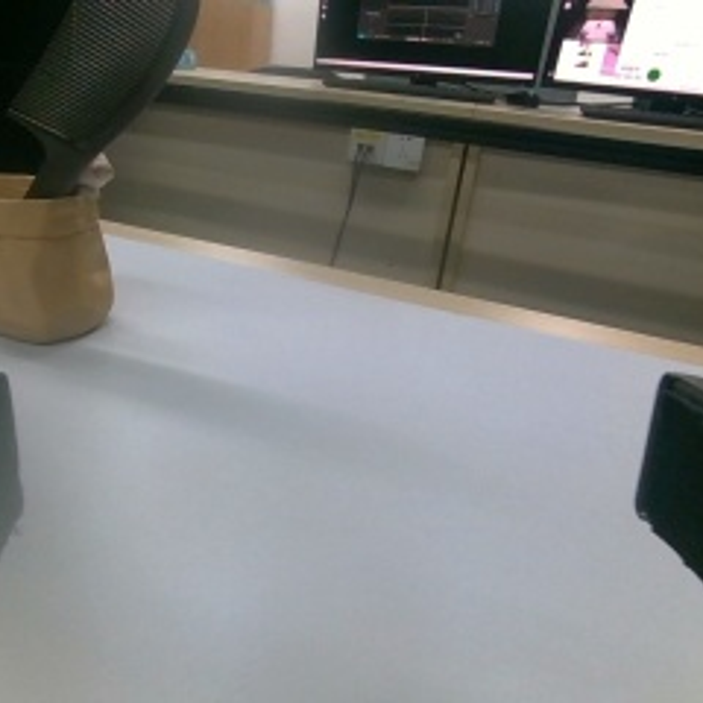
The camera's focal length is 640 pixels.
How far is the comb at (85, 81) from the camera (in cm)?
30.0
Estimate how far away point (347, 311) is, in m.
0.420
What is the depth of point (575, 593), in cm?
21.1
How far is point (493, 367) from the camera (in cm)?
35.9
